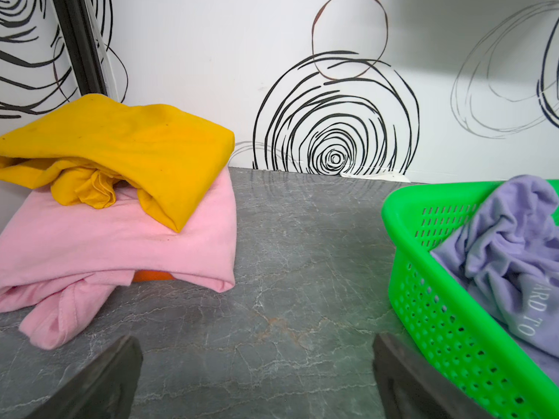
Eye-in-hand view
Operator: How much reach is still needed along the approach axis to get level with the cloth seen at (98, 142) in centimeters? Answer in a sentence.
Robot: Looking down the gripper's axis, the fingertips are behind the cloth seen at (98, 142) by 16.3 cm.
Operator: How close are the fingertips to the green basket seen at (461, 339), distance-wise in centimeters? Answer in a sentence.
Robot: The Euclidean distance from the gripper fingertips to the green basket is 16.0 cm.
Operator: Compute the up-down displacement of the cloth seen at (98, 142) from the gripper's pointing axis in the end effector's frame. [centimeters] Answer in a sentence.
Robot: Seen from the wrist camera, the cloth seen at (98, 142) sits off the gripper axis vertically, at 3.4 cm up.
Operator: Relative to my fingertips, how far to the side is the cloth seen at (98, 142) in centimeters? Answer in a sentence.
Robot: In the left-right direction, the cloth seen at (98, 142) is displaced from the claw by 14.2 cm left.
